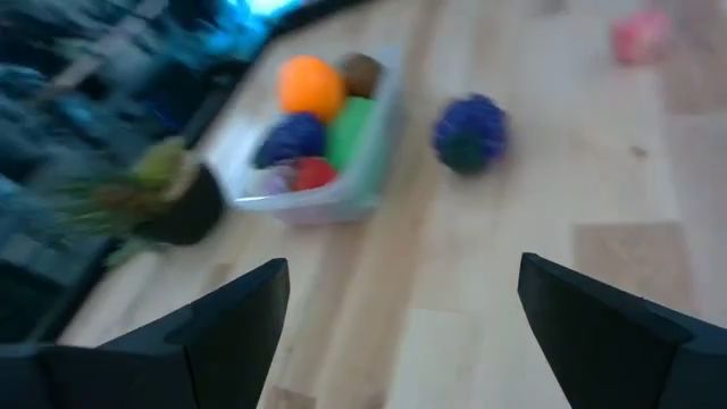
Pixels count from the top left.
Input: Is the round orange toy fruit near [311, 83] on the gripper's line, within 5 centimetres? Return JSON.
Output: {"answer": false}
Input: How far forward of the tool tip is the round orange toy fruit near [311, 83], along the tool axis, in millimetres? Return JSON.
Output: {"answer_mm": 198}
